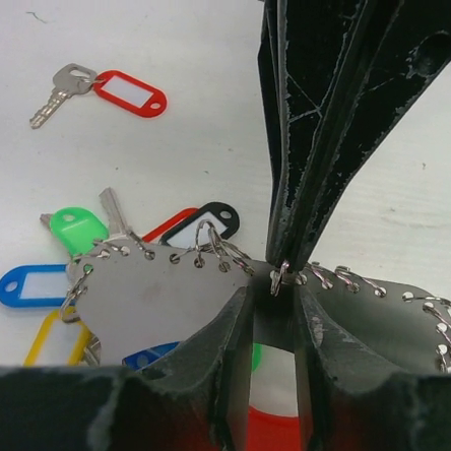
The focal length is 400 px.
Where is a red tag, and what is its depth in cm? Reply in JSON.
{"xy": [153, 102], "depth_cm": 24.3}
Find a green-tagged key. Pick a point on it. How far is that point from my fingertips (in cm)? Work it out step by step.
Where the fingertips would meet: at (272, 294), depth ≈ 14.9 cm
Green-tagged key: at (74, 226), depth ≈ 20.0 cm
Ahead = object depth - fingertip depth = 20.0 - 14.9 = 5.1 cm
Right of the fingertips ≈ -10.1 cm
Down from the fingertips ≈ -2.8 cm
Total distance = √(ahead² + right² + down²) = √(5.1² + (-10.1)² + (-2.8)²) = 11.7 cm
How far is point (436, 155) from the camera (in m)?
0.245
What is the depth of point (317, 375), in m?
0.072
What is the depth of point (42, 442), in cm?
3.0
